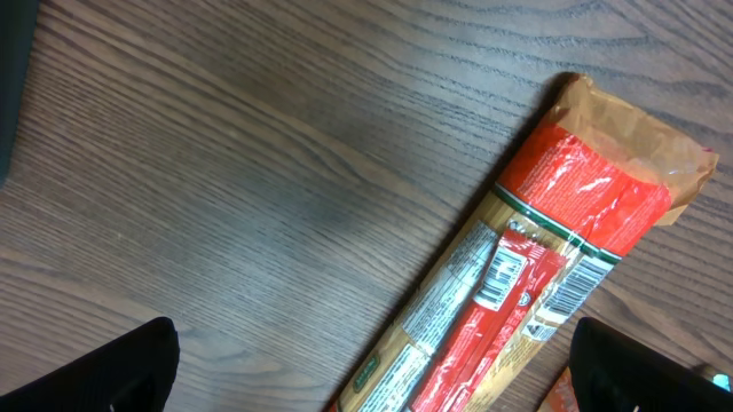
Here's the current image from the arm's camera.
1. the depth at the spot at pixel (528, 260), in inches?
Maybe 7.5 inches.
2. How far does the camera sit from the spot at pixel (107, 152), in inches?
It's roughly 8.3 inches from the lens.
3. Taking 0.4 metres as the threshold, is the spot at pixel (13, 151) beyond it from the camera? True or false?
false
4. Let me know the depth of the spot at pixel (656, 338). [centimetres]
About 25.4 centimetres.
